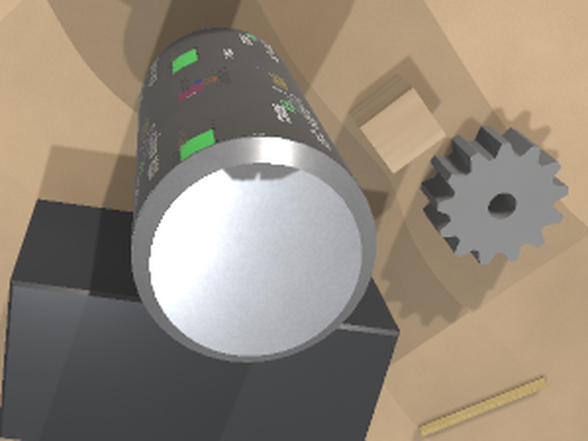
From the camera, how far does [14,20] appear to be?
29.1 centimetres

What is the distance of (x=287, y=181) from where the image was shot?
18.3cm

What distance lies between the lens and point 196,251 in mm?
186

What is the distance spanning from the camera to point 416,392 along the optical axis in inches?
14.50

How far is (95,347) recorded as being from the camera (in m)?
0.260

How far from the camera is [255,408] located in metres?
0.276

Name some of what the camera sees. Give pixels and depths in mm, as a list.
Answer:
- gear (489, 177): 313 mm
- can (242, 204): 183 mm
- cube (396, 122): 302 mm
- block (161, 389): 269 mm

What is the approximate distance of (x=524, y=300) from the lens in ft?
1.176

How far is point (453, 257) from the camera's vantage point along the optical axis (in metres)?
0.347
